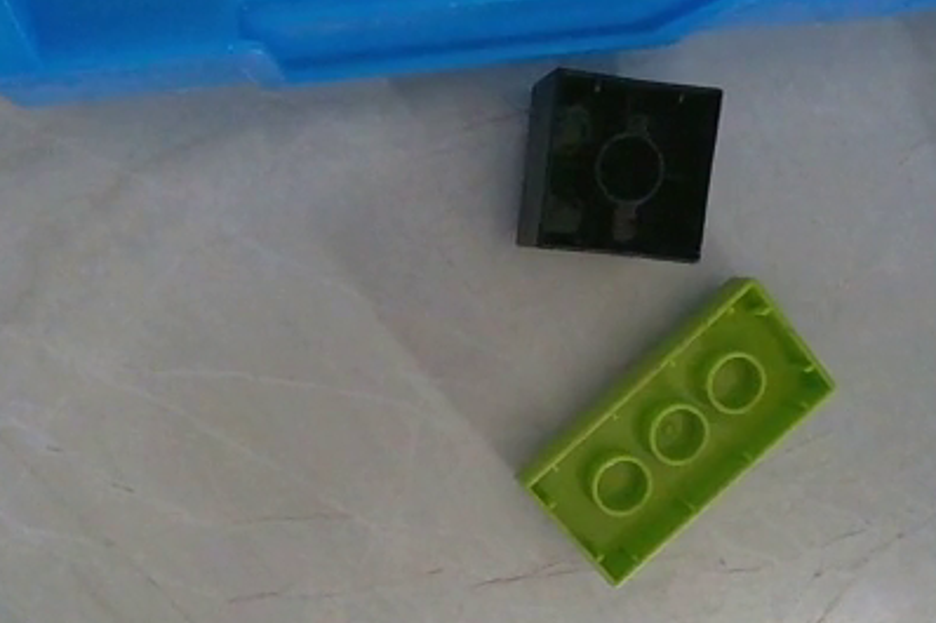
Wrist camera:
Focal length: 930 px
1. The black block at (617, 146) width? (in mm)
About 34 mm, judging by the image.
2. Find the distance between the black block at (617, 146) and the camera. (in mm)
169 mm from the camera.
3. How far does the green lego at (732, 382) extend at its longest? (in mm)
My estimate is 63 mm.
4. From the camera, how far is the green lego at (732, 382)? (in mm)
About 196 mm from the camera.
